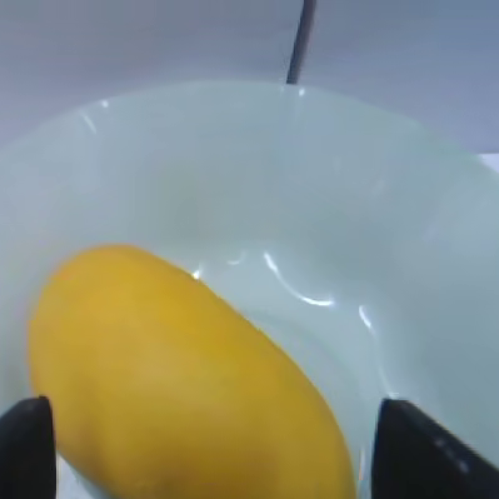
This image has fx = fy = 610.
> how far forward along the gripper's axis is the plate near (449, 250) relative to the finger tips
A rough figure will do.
12 cm.
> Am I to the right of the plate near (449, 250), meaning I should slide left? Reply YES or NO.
NO.
